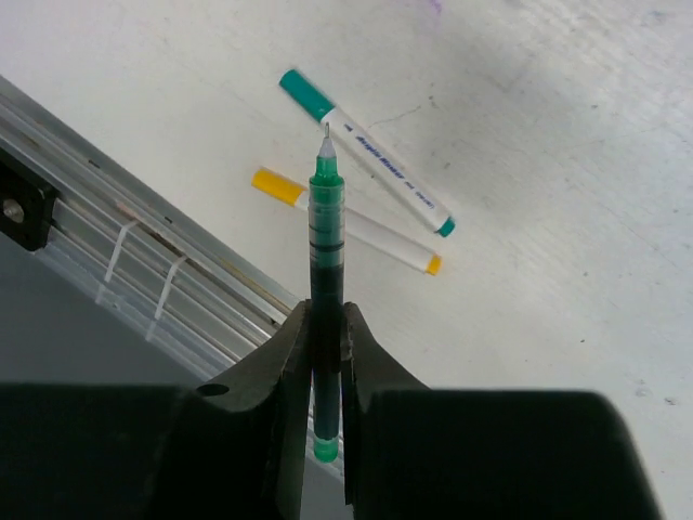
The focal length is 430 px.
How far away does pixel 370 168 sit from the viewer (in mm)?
230

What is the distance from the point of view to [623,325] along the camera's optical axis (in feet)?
0.77

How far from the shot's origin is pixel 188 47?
0.24 m

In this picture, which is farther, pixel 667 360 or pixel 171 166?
pixel 171 166

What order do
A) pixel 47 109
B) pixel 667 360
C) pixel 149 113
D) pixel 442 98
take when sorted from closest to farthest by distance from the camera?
1. pixel 442 98
2. pixel 667 360
3. pixel 149 113
4. pixel 47 109

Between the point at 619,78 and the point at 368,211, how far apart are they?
137 mm

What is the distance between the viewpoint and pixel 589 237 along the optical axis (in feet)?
0.72

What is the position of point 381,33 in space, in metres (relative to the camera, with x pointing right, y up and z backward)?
(0.017, 0.116, -0.208)

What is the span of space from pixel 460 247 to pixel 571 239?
0.06 metres

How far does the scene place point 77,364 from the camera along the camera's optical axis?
42.0 centimetres

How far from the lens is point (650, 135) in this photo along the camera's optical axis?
0.19m

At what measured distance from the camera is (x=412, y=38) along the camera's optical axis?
0.20 metres

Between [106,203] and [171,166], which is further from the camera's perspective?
[106,203]

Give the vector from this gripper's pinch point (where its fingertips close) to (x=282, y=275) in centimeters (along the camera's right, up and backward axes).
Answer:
(-3.8, 1.0, -14.3)

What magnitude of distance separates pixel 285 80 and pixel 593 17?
0.479 feet

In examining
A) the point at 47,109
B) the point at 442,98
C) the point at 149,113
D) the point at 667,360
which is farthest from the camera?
the point at 47,109

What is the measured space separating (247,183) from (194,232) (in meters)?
0.06

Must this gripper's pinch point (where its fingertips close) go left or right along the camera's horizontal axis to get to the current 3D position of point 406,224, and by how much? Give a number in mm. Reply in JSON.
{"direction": "right", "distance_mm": 41}

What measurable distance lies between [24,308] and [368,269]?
355mm

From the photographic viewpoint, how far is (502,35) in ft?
0.64

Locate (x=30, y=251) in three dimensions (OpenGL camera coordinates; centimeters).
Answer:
(-27.5, 1.3, -36.5)

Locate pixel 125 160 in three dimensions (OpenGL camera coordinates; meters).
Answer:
(-0.153, 0.073, -0.290)

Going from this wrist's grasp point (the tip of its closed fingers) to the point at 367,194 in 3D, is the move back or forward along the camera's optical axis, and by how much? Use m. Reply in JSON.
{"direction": "forward", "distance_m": 0.098}

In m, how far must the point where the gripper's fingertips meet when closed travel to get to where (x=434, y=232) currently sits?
0.11

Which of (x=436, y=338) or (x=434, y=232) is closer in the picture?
(x=434, y=232)

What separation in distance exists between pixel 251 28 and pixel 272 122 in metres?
0.05

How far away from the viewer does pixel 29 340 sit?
428 mm
